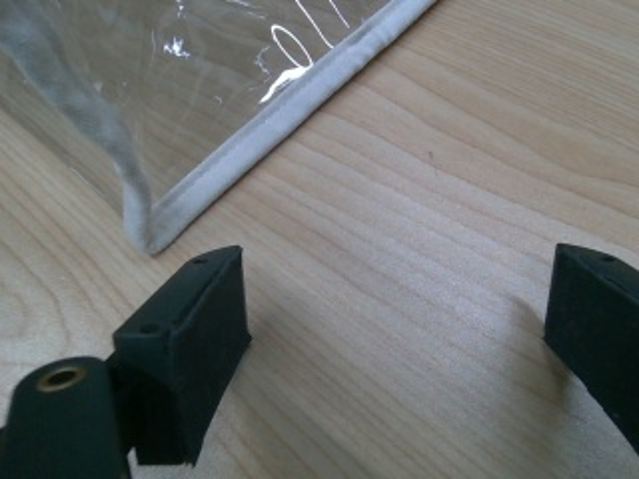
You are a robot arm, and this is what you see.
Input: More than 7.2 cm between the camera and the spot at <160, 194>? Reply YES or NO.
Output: YES
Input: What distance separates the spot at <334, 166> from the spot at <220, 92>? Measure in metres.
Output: 0.050 m
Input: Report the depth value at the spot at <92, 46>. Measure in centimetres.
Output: 16.5 cm
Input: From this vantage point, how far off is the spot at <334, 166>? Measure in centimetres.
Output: 13.2 cm
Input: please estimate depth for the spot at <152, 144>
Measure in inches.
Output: 5.5 in
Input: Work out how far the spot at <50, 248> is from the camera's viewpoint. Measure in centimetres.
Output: 12.4 cm
